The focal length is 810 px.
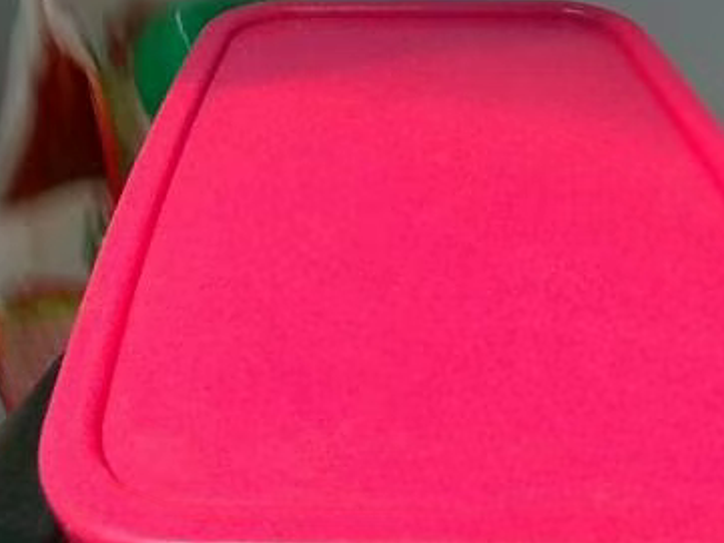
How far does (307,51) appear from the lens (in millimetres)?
92

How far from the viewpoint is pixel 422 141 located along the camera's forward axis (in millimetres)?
77

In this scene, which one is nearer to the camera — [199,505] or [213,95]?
[199,505]

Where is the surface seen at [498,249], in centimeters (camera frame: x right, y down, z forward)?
(1.1, -0.2, 6.6)

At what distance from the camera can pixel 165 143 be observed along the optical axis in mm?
76

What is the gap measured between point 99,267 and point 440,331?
0.028 metres

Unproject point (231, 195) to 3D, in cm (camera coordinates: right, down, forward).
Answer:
(-1.1, -0.7, 7.0)

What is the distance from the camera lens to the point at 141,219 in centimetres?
6.8

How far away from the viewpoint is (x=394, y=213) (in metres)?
0.069

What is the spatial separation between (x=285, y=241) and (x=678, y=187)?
0.116ft

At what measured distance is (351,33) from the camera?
9.6cm

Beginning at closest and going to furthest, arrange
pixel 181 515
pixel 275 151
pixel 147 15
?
pixel 181 515, pixel 275 151, pixel 147 15

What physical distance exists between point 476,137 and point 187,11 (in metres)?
0.075

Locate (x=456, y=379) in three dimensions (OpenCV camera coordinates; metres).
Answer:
(0.007, 0.008, 0.058)

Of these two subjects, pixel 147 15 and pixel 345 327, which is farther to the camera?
pixel 147 15

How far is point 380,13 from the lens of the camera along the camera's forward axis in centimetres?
10.1

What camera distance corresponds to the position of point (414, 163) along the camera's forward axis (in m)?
0.074

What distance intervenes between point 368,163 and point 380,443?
0.096ft

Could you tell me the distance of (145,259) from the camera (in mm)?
65

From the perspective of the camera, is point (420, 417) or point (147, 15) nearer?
point (420, 417)

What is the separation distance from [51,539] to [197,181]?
0.032 m

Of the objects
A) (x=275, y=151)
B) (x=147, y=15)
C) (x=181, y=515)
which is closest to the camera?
(x=181, y=515)

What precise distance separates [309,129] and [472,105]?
0.67 inches
